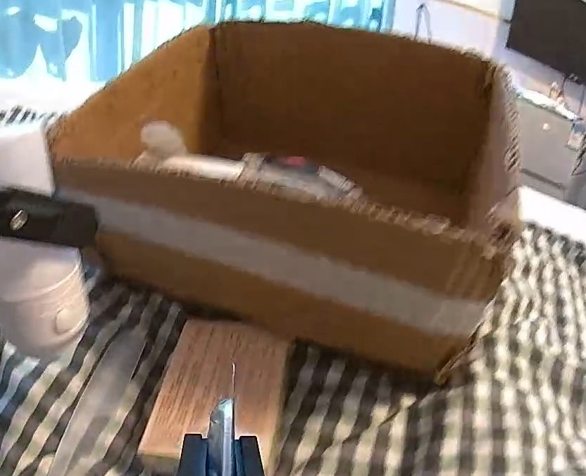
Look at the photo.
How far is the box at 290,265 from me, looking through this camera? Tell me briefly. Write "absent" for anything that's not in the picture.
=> 208mm, roughly.
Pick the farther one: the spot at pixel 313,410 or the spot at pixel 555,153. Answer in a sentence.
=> I think the spot at pixel 555,153.
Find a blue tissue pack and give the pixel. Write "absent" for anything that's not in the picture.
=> absent
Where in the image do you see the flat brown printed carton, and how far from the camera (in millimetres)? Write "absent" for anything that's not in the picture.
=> 220,384, 225mm
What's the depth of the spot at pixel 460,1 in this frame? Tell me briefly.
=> About 1714mm.
